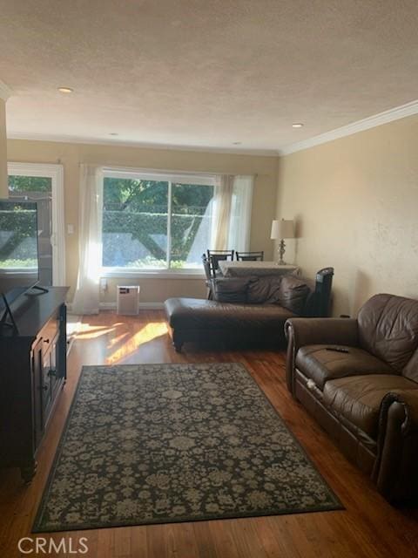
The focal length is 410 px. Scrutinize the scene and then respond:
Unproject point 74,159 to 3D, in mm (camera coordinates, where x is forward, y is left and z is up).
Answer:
(5938, 1967, 1750)

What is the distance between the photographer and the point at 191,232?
21.6 feet

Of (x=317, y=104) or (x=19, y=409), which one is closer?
(x=19, y=409)

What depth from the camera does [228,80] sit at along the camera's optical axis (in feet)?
9.80

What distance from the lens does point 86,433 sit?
110 inches

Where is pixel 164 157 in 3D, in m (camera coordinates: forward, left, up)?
(6.23, 0.69, 1.86)

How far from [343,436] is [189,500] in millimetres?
1071

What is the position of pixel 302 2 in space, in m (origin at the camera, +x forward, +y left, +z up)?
(1.86, -0.43, 1.27)

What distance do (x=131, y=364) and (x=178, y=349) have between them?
63 cm

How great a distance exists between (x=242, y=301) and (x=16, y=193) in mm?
3457

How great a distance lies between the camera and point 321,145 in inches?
199

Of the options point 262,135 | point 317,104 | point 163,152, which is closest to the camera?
point 317,104

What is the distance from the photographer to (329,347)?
3.30m

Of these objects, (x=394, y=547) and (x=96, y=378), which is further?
(x=96, y=378)

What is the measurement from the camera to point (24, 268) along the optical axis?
9.09 feet

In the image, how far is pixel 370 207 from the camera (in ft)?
13.3

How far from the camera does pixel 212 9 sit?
1.97 metres

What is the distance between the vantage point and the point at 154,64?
2.73 metres

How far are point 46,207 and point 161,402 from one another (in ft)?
7.35

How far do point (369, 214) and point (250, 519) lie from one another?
10.1 ft

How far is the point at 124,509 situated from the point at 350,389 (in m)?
1.52

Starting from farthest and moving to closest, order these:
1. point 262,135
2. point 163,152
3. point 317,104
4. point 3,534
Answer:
point 163,152, point 262,135, point 317,104, point 3,534

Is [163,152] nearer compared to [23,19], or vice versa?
[23,19]
